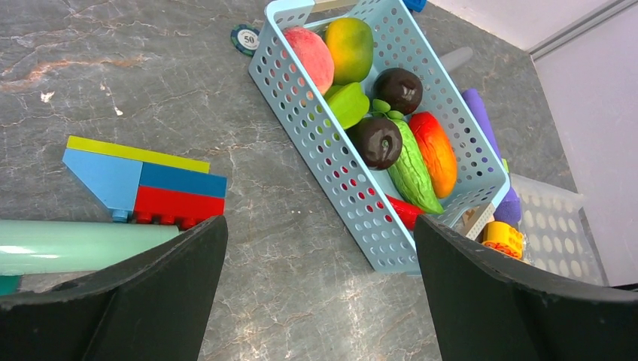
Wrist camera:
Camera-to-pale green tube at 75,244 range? 8.2 inches
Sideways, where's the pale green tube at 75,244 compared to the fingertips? left by 6.2 inches
